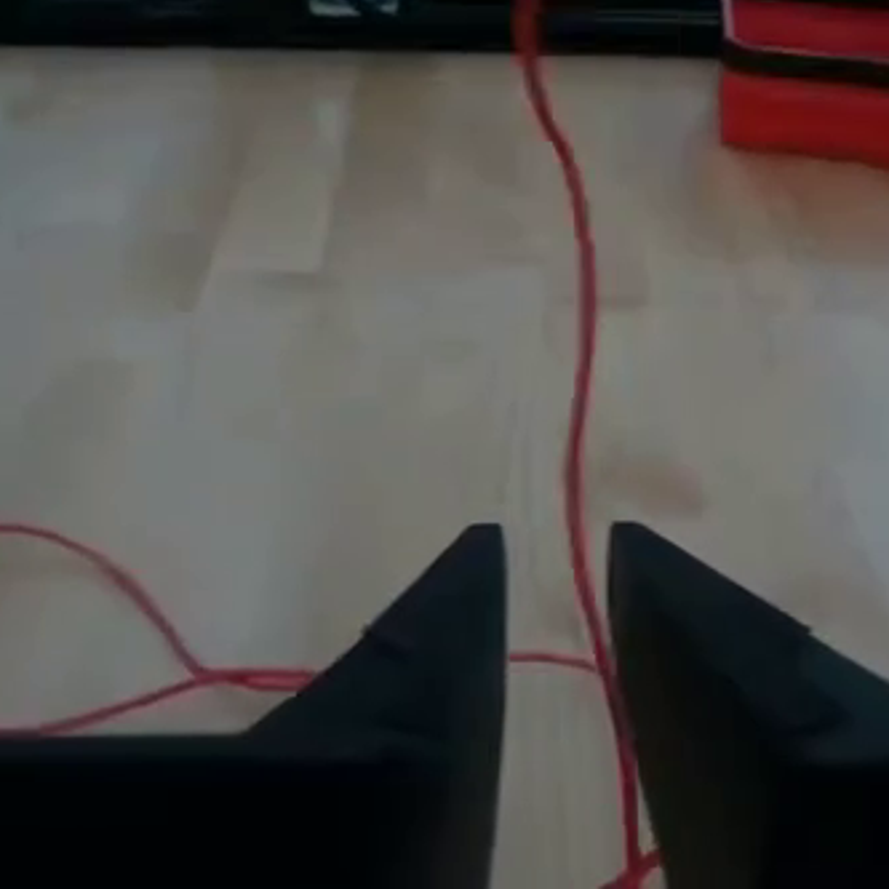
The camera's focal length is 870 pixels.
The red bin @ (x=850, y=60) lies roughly 36.0 centimetres from the fingertips.
